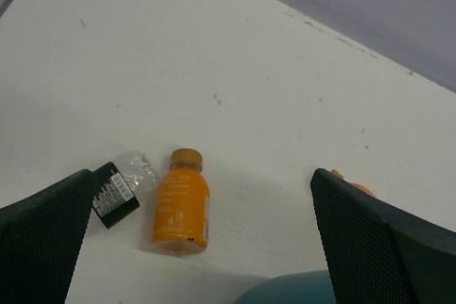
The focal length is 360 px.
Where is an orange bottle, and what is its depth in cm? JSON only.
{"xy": [180, 230], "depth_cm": 38.1}
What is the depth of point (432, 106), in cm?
68.8
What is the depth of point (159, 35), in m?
0.532
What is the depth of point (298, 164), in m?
0.537
